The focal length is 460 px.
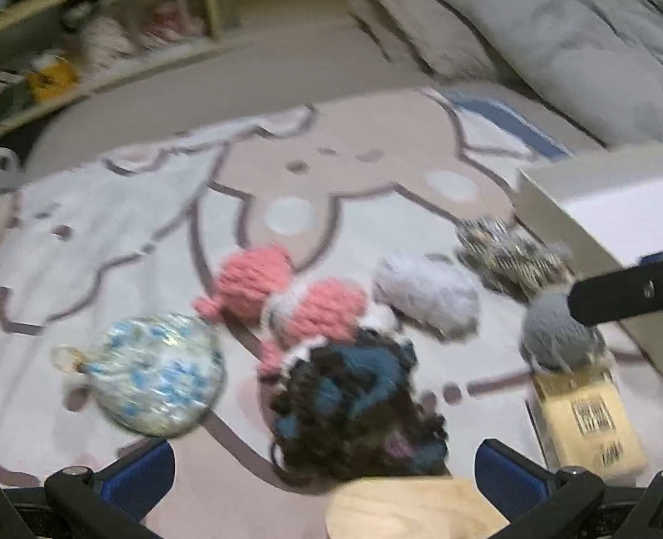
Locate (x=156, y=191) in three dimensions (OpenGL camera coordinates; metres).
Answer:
(-0.203, 0.096, -0.505)

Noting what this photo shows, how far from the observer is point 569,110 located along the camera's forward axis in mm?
619

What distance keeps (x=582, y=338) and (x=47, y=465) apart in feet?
1.160

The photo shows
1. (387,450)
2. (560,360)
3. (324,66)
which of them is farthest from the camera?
(324,66)

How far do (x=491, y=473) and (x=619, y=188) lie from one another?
0.440m

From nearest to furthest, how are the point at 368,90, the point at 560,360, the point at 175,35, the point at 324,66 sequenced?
the point at 560,360, the point at 368,90, the point at 324,66, the point at 175,35

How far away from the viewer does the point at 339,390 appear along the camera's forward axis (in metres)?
0.223

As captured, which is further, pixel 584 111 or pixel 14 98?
pixel 14 98

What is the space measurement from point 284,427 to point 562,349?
6.94 inches

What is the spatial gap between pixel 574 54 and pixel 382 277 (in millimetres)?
573

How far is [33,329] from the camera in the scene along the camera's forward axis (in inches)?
13.32

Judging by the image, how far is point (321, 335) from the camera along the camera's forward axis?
275 mm

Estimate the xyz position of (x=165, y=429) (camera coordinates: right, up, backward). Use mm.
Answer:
(-101, -95, -252)

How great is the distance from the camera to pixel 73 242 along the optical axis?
0.440 m

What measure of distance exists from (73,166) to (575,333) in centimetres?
70.6

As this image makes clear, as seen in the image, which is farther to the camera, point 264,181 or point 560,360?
point 264,181

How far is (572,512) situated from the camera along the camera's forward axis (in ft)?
0.230

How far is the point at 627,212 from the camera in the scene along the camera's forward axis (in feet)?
1.310

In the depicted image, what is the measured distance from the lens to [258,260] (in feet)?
1.031

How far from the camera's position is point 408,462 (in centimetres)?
22.0

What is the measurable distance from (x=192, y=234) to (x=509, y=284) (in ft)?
0.944

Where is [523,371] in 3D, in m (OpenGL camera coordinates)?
(0.128, -0.065, -0.279)
